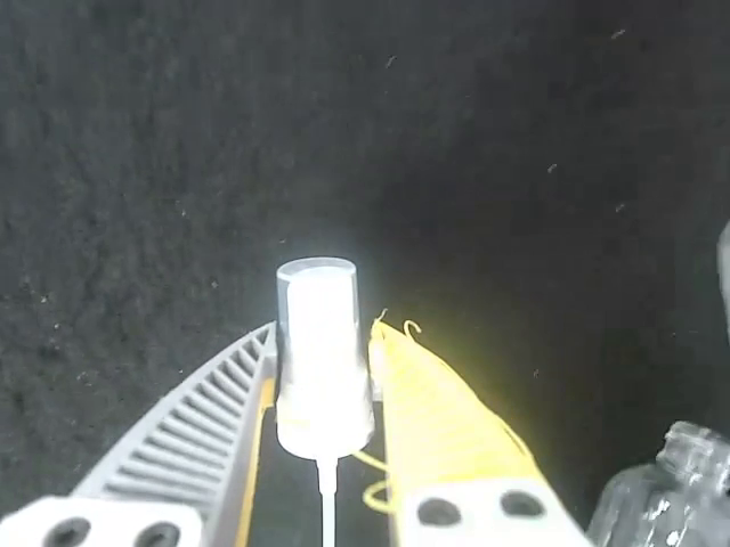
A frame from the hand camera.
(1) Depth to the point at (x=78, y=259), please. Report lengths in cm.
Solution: 16.5 centimeters.
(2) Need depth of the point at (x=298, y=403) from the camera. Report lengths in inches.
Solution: 4.7 inches.
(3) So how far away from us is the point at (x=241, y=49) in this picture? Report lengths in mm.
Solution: 157 millimeters.
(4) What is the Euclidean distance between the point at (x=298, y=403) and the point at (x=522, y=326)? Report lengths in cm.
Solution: 8.6 centimeters.
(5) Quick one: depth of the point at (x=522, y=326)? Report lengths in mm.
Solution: 170 millimeters.
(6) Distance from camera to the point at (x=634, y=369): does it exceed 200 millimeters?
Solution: Nope.
